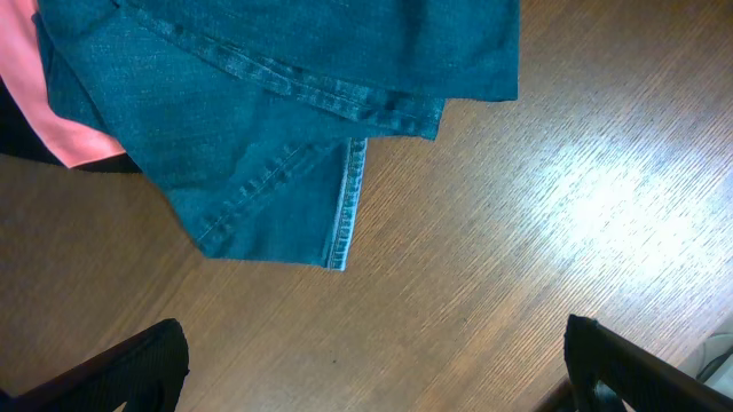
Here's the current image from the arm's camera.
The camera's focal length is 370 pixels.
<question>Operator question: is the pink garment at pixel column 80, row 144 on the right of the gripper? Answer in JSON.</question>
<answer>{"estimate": false}</answer>
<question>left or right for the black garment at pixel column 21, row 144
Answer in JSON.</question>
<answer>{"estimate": "left"}</answer>
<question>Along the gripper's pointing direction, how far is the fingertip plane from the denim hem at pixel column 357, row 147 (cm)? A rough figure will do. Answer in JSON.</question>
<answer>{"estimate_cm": 20}</answer>
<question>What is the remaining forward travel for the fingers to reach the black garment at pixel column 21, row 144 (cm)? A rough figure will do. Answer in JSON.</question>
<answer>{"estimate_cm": 16}</answer>
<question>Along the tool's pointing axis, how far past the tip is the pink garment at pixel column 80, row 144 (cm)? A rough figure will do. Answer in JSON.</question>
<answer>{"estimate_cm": 16}</answer>
